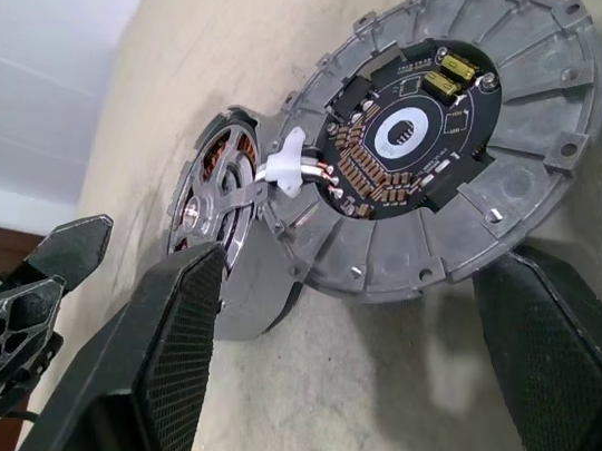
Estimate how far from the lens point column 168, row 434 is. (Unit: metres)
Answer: Close to 0.068m.
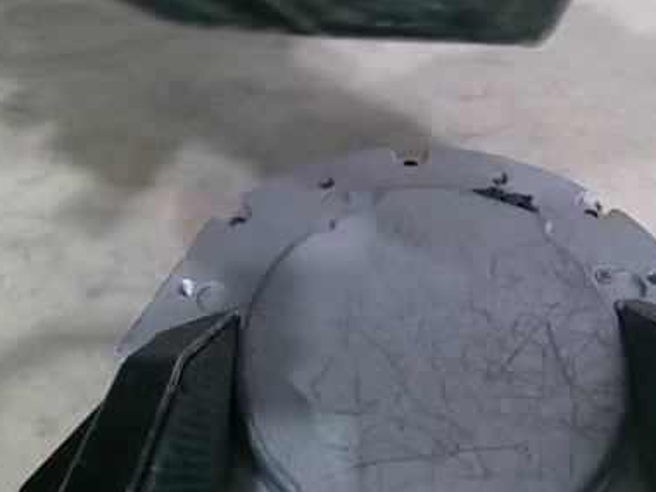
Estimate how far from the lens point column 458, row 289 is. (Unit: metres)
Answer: Close to 0.106m.
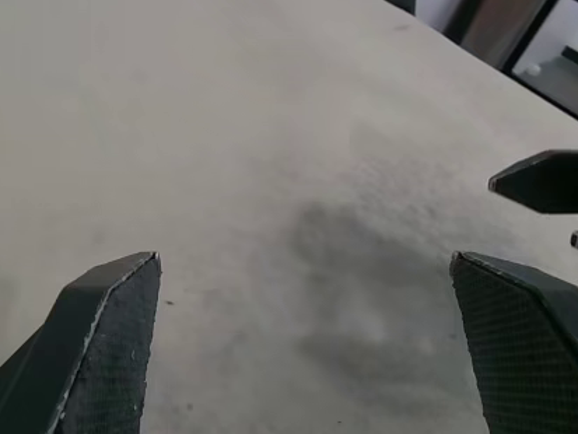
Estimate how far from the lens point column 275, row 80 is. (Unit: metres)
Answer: Close to 0.390m.
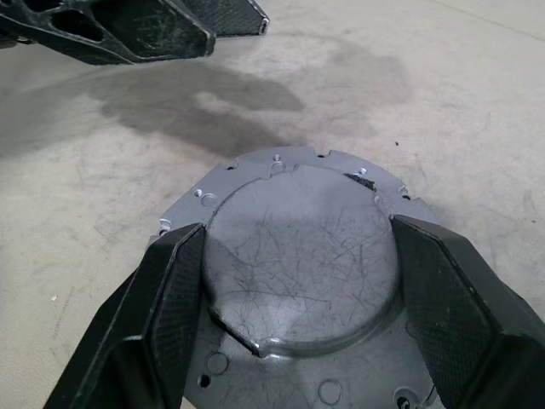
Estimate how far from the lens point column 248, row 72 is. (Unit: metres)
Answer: Close to 0.242m.
